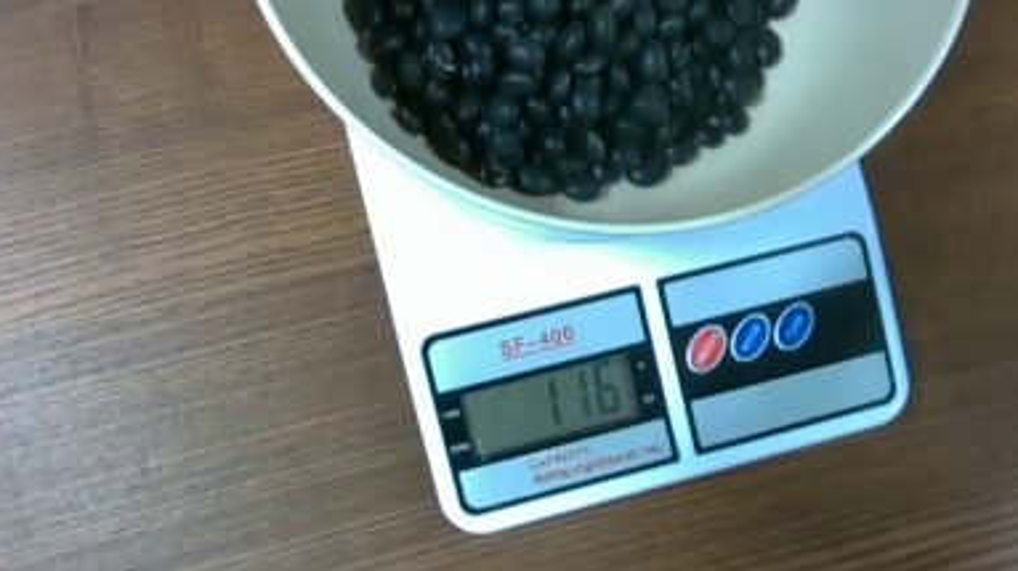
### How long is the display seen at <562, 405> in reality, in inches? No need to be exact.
2 in

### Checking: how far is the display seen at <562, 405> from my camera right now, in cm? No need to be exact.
26 cm

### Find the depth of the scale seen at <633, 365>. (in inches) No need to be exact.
10 in

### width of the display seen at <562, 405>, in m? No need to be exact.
0.02 m

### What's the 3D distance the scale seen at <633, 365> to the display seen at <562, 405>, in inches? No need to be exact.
1 in

